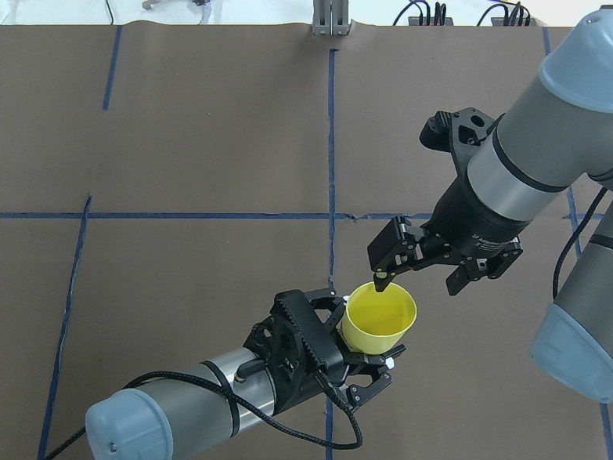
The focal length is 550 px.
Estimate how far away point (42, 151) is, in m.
0.94
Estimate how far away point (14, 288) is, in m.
0.85
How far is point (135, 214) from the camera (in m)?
0.90
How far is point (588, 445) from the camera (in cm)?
77.3
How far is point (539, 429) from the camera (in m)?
0.78
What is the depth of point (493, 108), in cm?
97.6
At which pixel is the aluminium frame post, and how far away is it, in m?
(329, 17), 0.990 m
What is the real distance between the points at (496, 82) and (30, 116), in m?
0.83
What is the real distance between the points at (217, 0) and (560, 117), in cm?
104.9
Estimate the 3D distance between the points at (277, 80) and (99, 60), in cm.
33.5
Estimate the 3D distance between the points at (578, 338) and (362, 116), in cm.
67.6
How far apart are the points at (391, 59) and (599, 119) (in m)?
0.73
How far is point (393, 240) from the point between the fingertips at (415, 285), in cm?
11.3
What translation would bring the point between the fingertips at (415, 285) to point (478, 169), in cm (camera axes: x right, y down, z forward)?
3.0, -9.6, -16.4
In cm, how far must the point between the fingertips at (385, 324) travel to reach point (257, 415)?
20.3
